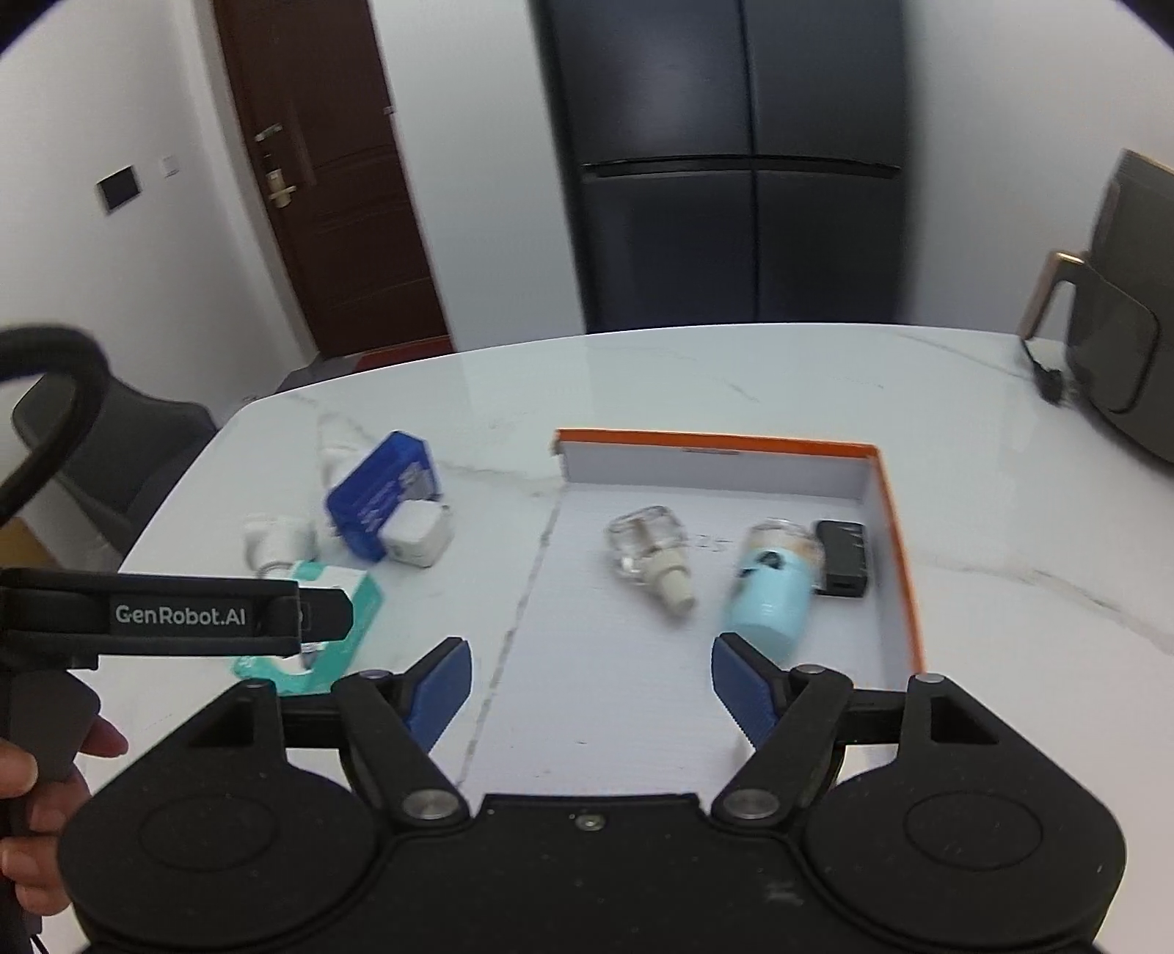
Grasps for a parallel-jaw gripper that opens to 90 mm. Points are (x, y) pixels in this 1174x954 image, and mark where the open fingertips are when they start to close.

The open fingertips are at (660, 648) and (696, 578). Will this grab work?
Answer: No

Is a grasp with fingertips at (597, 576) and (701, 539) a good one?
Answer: Yes

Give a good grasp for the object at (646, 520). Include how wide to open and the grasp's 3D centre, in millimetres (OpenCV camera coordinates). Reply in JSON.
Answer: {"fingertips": [[604, 582], [703, 559]], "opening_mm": 65, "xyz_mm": [40, 35, 342]}

